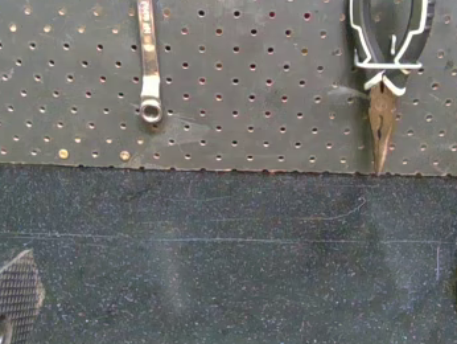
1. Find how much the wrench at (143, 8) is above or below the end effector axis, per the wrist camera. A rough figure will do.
4 mm up.
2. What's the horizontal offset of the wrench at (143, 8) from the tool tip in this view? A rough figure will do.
82 mm left.
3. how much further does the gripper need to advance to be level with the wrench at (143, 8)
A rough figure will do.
238 mm.
